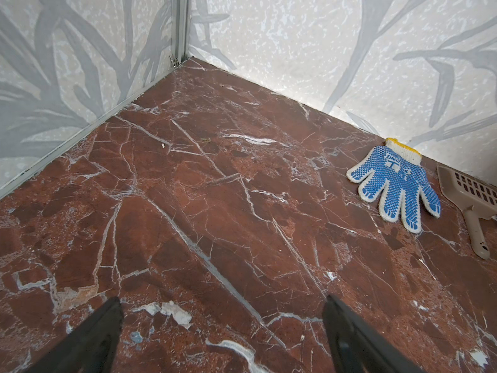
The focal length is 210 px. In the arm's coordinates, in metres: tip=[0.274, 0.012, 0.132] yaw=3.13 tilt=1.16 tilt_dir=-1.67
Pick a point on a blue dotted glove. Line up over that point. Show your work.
Blue dotted glove: at (390, 170)
Spot straight below the gripper: (188, 341)
Gap right in the picture ≈ 0.352 m
Gap up in the picture ≈ 0.249 m
Picture right, in the arm's axes = (cos(yaw), sin(yaw)) = (cos(3.13), sin(3.13)) = (-1.000, 0.012)
Picture up, in the arm's axes = (-sin(yaw), cos(yaw)) = (-0.012, -1.000)
Move = gap right × picture right + gap up × picture up = 0.352 × (-1.000, 0.012) + 0.249 × (-0.012, -1.000) = (-0.355, -0.245) m
Target = tip + move = (0.274, 0.012) + (-0.355, -0.245) = (-0.081, -0.233) m
Distance to move = √((-0.355)² + (-0.245)²) = 0.431 m
Already lined up (within 0.02 m)? 0.431 ≥ 0.02, so no
